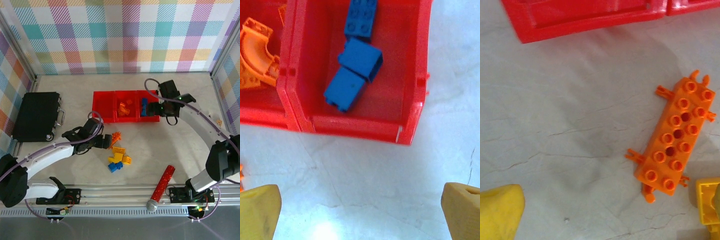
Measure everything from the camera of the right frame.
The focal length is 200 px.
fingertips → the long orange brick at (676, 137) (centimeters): 9.0
